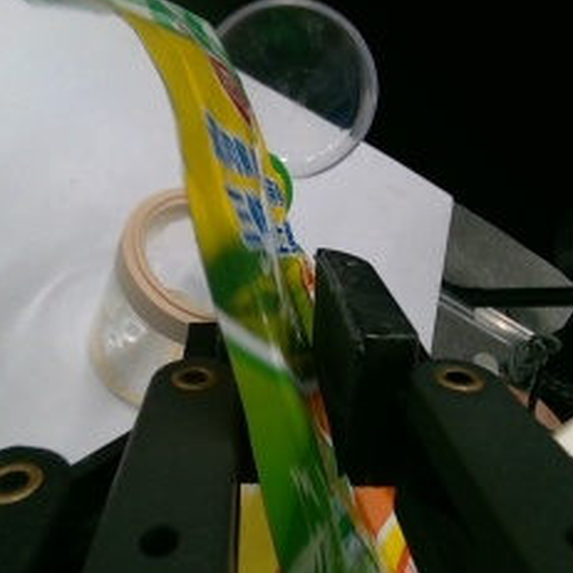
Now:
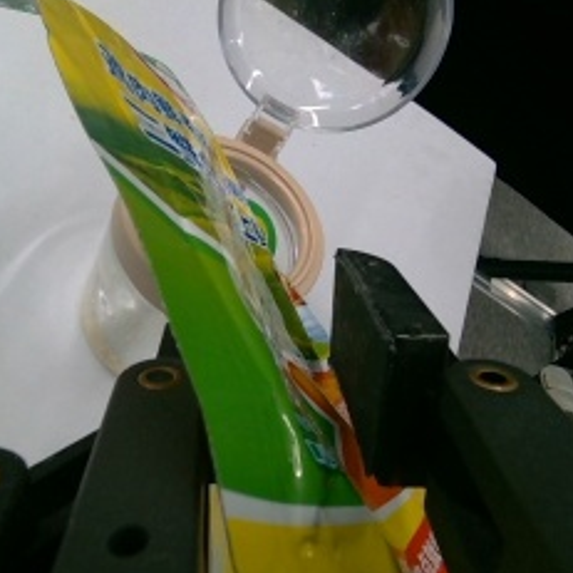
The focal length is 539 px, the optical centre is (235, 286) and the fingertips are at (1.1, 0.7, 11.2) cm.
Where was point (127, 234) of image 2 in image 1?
[131, 271]
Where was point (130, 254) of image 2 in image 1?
[133, 287]
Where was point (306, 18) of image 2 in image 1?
[270, 81]
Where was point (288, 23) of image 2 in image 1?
[255, 90]
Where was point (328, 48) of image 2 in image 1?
[286, 110]
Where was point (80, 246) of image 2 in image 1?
[86, 290]
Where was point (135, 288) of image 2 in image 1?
[140, 319]
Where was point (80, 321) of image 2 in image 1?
[89, 354]
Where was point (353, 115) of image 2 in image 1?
[310, 165]
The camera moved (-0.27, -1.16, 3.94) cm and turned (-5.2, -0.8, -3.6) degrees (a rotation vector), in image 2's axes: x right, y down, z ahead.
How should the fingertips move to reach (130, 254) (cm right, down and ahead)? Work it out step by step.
Match in image 1: (133, 287)
Lens distortion: small
With the camera's turn undone = (133, 287) rotated by (5.2, 0.8, 3.6) degrees = (142, 232)
Disparity in y = 232 - 254 = -22 px
Pixels from centre = 232 - 286 = -54 px
Depth = (focal length · move down - pixels from centre · move ahead) / disparity = (539 · (-1.16) - (-54) · 3.94) / (-22) = (-625.24 - (-212.76)) / (-22) = -412.48 / (-22) = 18.7 cm
Right of the camera = (x - centre x) · depth / focal length = (130 - 235) · 18.7 / 539 = -3.6 cm
Down from the camera = (y - centre y) · depth / focal length = (254 - 286) · 18.7 / 539 = -1.1 cm
Offset = (right, down, depth) - fingertips = (-3.6, -1.1, 18.7) - (1.1, 0.7, 11.2) = (-4.7, -1.8, 7.5) cm
Between the fingers? no
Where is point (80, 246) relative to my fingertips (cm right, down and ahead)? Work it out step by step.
Match in image 1: (86, 290)
Lens distortion: small
With the camera's turn undone = (86, 290) rotated by (5.2, 0.8, 3.6) degrees = (95, 232)
Disparity in x = 95 - 80 = 15 px
Pixels from centre = 95 - 235 = -140 px
Depth = (focal length · move right - pixels from centre · move ahead) / disparity = (539 · (-0.27) - (-140) · 3.94) / 15 = (-145.53 - (-551.6)) / 15 = 406.07 / 15 = 27.1 cm
Right of the camera = (x - centre x) · depth / focal length = (80 - 235) · 27.1 / 539 = -7.8 cm
Down from the camera = (y - centre y) · depth / focal length = (246 - 286) · 27.1 / 539 = -2.0 cm
Offset = (right, down, depth) - fingertips = (-7.8, -2.0, 27.1) - (1.1, 0.7, 11.2) = (-8.9, -2.7, 15.9) cm
Between the fingers? no
